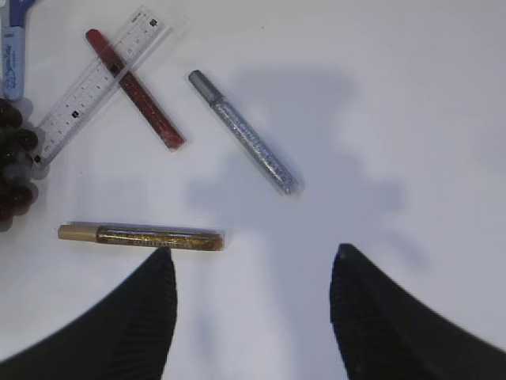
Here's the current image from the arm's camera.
Along the tool axis, the gold glue pen sits beyond the tool tip by 156 mm.
The horizontal offset in the image from the tool tip to the gold glue pen is 81 mm to the left.
